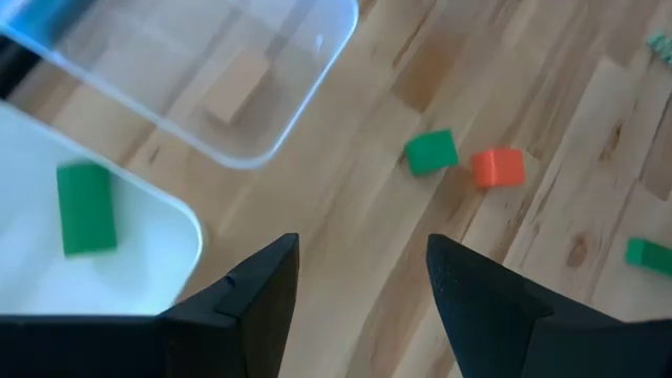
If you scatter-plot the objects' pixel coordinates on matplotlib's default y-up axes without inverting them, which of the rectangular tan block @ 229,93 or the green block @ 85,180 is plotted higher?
the green block
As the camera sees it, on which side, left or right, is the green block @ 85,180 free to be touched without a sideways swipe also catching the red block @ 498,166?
left
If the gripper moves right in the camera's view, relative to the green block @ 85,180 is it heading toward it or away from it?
away from it
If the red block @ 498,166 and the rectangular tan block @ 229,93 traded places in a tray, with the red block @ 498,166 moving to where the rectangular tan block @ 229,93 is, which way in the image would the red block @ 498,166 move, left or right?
left
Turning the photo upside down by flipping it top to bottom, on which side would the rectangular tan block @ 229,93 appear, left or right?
left
